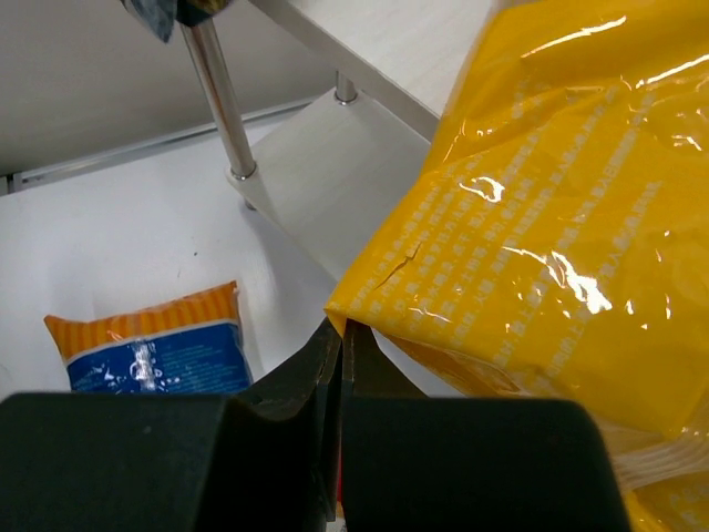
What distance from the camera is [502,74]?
0.135m

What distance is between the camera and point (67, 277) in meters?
0.495

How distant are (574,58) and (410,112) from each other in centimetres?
6.4

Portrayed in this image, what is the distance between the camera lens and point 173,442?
32 mm

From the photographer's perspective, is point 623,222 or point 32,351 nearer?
point 623,222

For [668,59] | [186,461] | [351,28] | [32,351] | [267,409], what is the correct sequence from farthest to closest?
[32,351] > [351,28] > [668,59] > [267,409] > [186,461]

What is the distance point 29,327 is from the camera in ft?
1.543

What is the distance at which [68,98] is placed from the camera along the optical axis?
52.2cm

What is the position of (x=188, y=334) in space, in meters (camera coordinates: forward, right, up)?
(0.420, -0.170, -0.069)

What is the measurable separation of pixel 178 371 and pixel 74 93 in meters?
0.373

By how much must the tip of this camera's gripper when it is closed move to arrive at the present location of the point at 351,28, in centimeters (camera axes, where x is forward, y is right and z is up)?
(3.4, 0.1, 11.8)

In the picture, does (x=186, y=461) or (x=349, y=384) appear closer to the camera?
(x=186, y=461)

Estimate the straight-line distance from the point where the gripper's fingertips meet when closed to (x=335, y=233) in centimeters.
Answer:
31.4

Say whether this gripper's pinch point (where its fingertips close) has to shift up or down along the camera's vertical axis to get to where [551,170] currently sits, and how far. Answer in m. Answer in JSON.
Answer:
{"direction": "up", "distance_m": 0.046}

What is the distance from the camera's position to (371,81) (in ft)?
0.597

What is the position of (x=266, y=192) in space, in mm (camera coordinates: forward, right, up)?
(475, -107, 77)

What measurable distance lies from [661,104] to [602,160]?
25 millimetres

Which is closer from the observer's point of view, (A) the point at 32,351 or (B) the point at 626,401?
(B) the point at 626,401

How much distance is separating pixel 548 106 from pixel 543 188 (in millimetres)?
29

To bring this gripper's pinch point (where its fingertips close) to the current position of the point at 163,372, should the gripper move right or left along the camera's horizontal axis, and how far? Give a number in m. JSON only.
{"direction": "left", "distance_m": 0.178}

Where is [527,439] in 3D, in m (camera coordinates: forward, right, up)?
(0.032, 0.012, -0.013)

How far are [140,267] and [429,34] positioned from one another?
1.458 ft

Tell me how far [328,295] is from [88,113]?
388mm

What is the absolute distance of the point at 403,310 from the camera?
11.1 centimetres

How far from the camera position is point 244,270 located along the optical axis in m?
0.509

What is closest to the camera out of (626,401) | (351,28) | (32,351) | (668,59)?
(626,401)

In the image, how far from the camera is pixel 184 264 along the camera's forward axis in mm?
508
